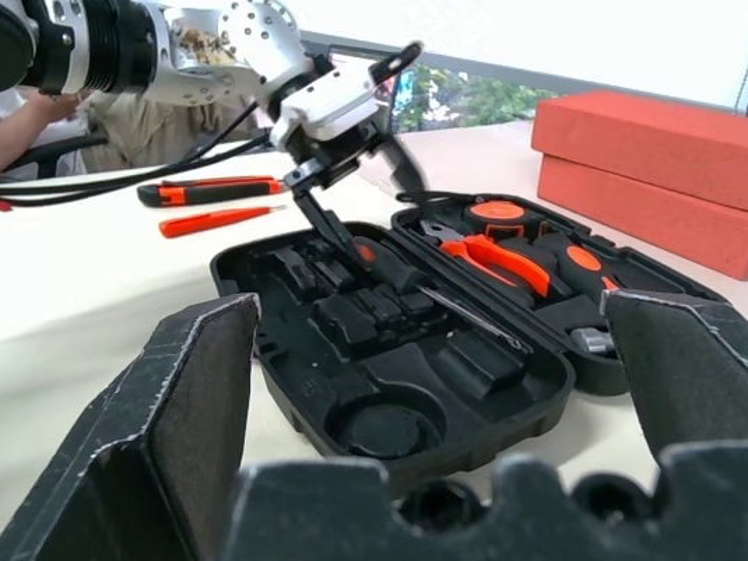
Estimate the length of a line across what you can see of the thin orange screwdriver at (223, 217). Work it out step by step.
True size ≈ 10.8 cm
Endpoints: (160, 231), (270, 207)
Size in pixels = sqrt((270 - 160)^2 + (231 - 207)^2) = 113 px
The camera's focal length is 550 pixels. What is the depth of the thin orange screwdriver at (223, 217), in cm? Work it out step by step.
Depth = focal length * true size / size in pixels = 550 * 10.8 / 113 = 52.6 cm
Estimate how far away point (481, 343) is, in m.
0.334
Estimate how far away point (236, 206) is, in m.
0.551
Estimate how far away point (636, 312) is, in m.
0.087
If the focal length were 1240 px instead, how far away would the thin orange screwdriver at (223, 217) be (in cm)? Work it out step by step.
Depth = focal length * true size / size in pixels = 1240 * 10.8 / 113 = 118.5 cm
